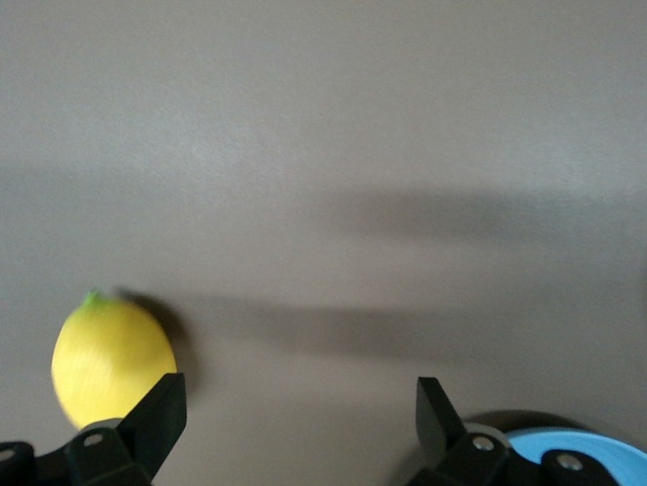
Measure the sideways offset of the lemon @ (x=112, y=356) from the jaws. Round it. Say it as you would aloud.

Left by nine centimetres

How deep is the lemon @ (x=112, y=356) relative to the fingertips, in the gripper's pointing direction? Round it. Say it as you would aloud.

Two centimetres

